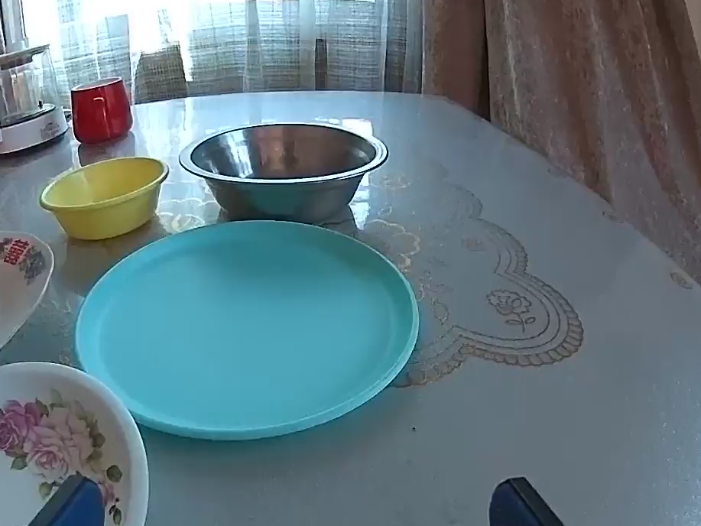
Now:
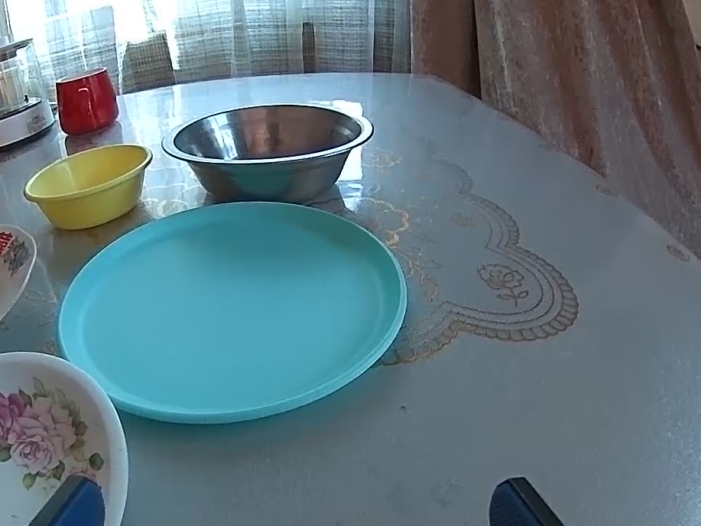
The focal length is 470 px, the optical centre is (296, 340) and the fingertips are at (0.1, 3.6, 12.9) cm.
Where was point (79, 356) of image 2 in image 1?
[96, 368]
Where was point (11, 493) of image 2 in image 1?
[25, 501]
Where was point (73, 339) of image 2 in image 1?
[89, 350]
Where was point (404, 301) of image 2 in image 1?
[416, 324]
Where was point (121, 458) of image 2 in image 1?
[142, 472]
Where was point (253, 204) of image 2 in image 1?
[267, 223]
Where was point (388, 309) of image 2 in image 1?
[400, 331]
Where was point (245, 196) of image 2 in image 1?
[260, 215]
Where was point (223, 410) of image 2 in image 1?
[240, 427]
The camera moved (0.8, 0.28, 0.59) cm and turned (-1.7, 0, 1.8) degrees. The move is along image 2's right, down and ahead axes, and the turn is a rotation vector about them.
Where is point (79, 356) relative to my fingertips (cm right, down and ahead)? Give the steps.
Same point in image 1: (96, 368)
Lens distortion: too large to triangulate
Depth ≈ 23.3 cm
Right of the camera ≈ -11.6 cm
Down from the camera ≈ 0.8 cm
Offset = (right, down, depth) - fingertips = (-11.6, 0.8, 23.3) - (0.1, 3.6, 12.9) = (-11.7, -2.8, 10.4) cm
Would closing now pinch that exact spot? no
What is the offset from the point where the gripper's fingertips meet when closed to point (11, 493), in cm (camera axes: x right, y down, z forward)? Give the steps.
Same point in image 1: (25, 501)
Lens distortion: too large to triangulate
Depth ≈ 17.3 cm
Right of the camera ≈ -12.7 cm
Down from the camera ≈ 6.8 cm
Offset = (right, down, depth) - fingertips = (-12.7, 6.8, 17.3) - (0.1, 3.6, 12.9) = (-12.8, 3.2, 4.4) cm
Would closing now pinch that exact spot? no
